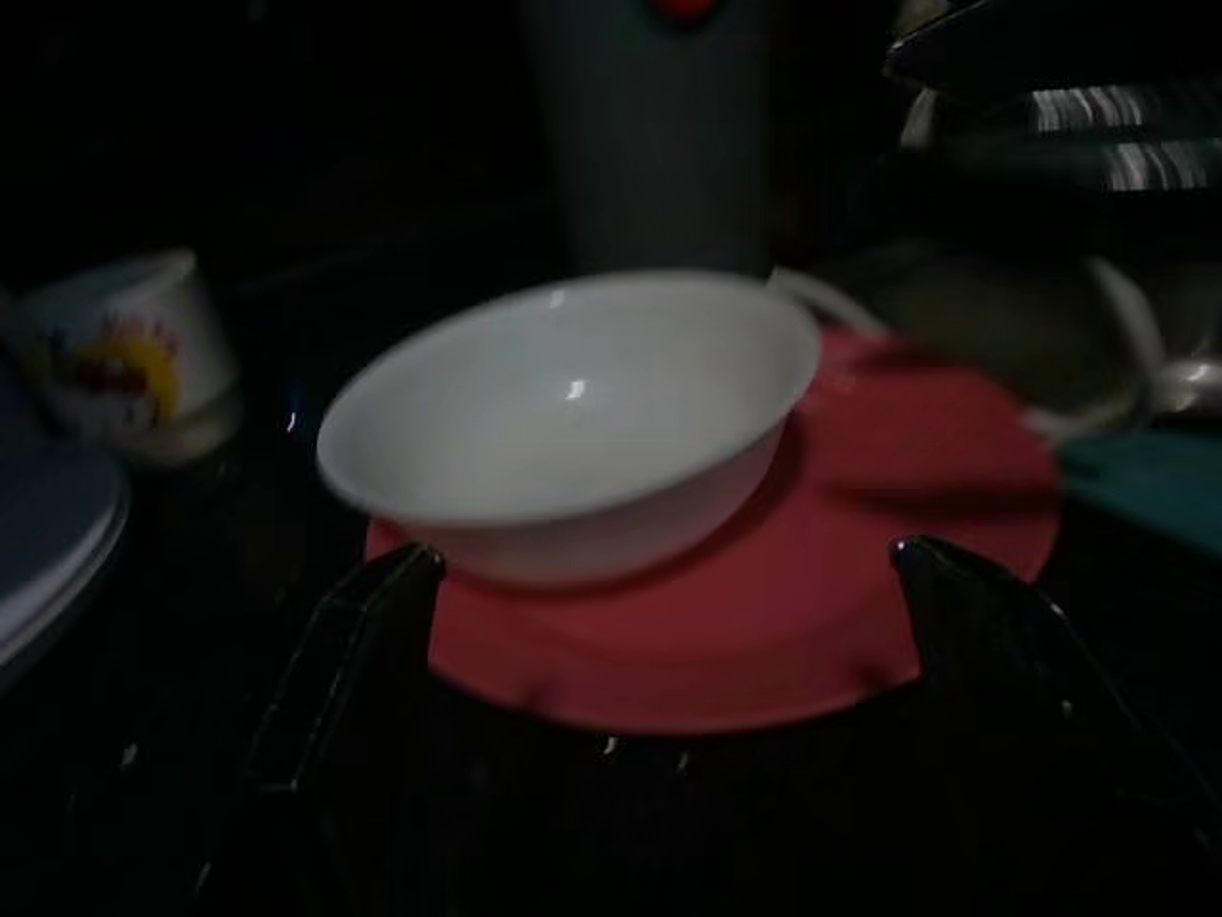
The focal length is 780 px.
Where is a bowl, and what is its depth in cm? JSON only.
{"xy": [573, 423], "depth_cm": 27.9}
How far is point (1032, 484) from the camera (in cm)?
22.9
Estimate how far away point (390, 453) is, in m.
0.25
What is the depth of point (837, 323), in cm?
33.4
